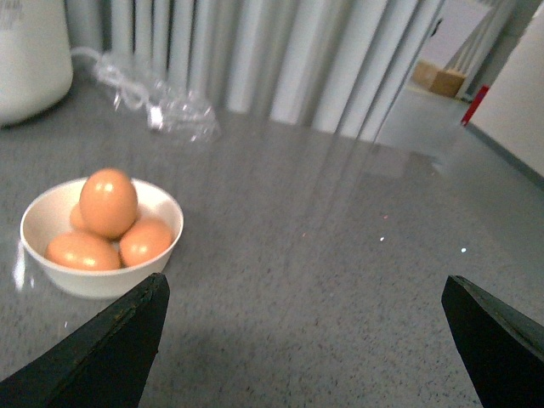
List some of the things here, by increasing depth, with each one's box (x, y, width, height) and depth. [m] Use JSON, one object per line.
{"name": "brown egg", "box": [45, 231, 76, 40], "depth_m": 0.248}
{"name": "brown egg", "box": [80, 168, 58, 71], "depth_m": 0.257}
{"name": "brown egg", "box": [119, 218, 54, 49], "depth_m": 0.273}
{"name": "white bowl", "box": [20, 178, 164, 120], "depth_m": 0.275}
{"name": "brown egg", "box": [70, 203, 18, 27], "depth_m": 0.287}
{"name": "white cylindrical container", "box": [0, 0, 73, 127], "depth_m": 0.404}
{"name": "clear plastic bag", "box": [71, 47, 149, 95], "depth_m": 0.519}
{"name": "white cable", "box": [71, 47, 79, 63], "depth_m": 0.553}

